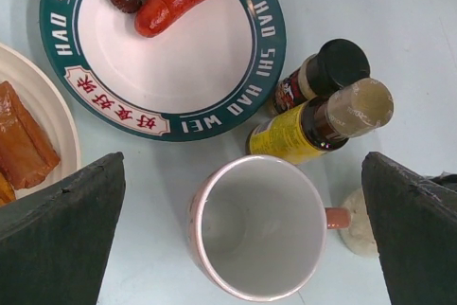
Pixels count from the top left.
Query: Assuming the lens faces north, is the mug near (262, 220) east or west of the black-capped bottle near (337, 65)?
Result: west
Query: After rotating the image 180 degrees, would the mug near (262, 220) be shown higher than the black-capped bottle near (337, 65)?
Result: yes
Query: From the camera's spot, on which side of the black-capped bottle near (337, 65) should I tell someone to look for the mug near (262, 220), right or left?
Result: left
